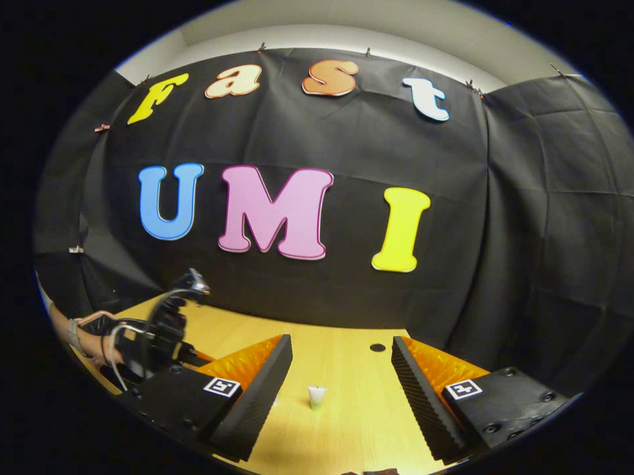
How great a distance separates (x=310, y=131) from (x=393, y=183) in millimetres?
324

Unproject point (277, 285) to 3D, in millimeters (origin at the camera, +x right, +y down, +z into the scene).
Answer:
(-138, 184, 691)

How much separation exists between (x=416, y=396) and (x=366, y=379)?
49.7 centimetres

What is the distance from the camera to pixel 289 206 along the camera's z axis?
2.081 ft

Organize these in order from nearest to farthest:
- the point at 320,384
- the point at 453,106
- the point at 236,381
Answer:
the point at 236,381 → the point at 320,384 → the point at 453,106

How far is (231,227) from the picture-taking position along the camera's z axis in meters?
0.653

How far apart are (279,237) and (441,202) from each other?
551 mm

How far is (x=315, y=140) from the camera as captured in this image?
0.602 m

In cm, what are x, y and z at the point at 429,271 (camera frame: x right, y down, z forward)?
(39.0, 13.5, 65.5)

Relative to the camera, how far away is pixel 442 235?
634 mm

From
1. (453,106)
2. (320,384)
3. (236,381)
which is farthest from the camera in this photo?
(453,106)

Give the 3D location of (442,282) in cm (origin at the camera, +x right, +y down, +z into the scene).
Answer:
(45.4, 18.9, 66.1)

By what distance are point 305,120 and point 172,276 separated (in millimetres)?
830

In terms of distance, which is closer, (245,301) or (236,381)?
(236,381)

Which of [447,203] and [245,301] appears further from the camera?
[245,301]

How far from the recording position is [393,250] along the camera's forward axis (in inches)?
25.41

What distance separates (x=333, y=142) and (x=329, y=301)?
0.591 m

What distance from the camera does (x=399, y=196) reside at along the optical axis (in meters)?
0.617

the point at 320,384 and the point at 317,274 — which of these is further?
the point at 317,274

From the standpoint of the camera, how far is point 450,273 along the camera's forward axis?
2.151 ft

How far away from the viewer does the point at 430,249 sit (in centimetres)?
64.3

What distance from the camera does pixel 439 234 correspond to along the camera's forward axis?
0.634 metres

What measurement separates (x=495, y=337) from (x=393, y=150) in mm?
894
